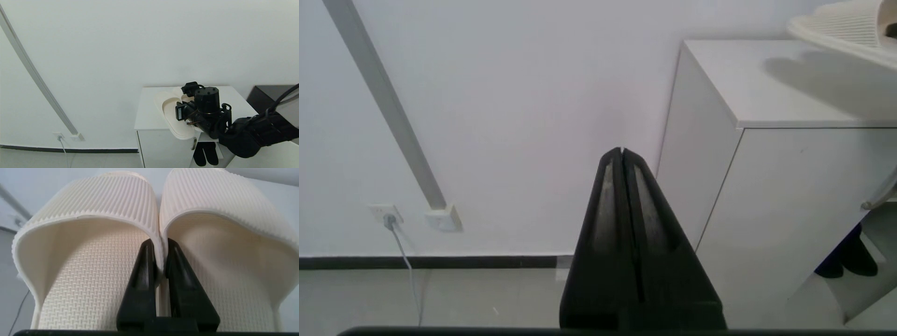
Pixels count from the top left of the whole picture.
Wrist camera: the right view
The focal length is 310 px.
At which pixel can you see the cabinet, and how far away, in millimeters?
(701,140), 495 millimeters

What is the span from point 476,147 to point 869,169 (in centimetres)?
75.6

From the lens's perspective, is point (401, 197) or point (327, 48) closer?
point (327, 48)

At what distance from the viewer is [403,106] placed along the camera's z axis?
678 millimetres

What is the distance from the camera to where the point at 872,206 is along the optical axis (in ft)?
1.555

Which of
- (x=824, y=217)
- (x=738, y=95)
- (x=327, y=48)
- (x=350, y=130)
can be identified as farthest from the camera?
(x=350, y=130)

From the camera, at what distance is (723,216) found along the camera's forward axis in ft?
1.528

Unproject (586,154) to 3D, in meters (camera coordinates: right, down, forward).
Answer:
(-0.025, -0.046, 0.780)

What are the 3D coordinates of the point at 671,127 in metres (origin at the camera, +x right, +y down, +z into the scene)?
(0.163, -0.098, 0.666)

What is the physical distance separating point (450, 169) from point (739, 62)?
2.341 feet

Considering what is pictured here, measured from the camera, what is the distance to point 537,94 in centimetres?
66.8

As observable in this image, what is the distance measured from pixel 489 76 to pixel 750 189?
0.536 m

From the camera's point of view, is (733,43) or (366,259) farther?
(366,259)

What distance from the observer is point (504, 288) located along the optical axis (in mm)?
1071

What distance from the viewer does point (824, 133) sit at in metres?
0.371

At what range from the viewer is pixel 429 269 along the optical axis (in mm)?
1119

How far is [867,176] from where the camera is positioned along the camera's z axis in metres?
0.430

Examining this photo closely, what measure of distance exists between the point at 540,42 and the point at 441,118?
0.300 metres
